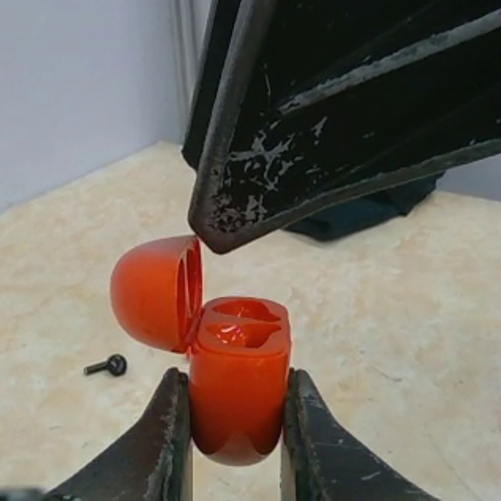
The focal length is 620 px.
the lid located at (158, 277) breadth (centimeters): 2
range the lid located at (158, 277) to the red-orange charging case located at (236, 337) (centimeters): 2
